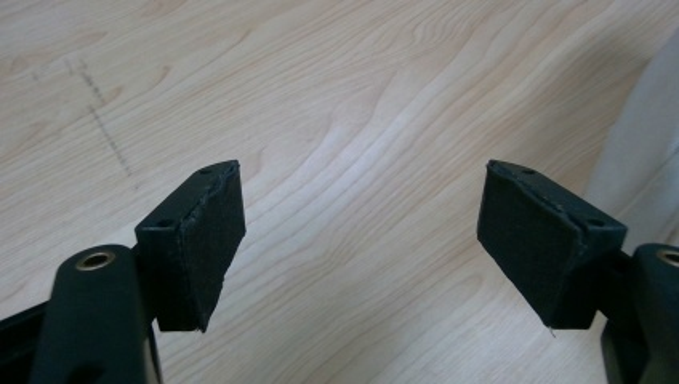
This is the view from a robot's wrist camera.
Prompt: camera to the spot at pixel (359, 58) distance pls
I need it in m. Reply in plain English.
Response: The camera sees the spot at pixel (359, 58) at a depth of 0.249 m.

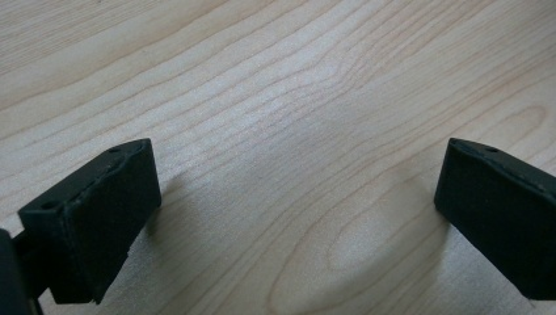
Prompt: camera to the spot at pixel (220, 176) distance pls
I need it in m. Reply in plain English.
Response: The camera sees the spot at pixel (220, 176) at a depth of 0.099 m.

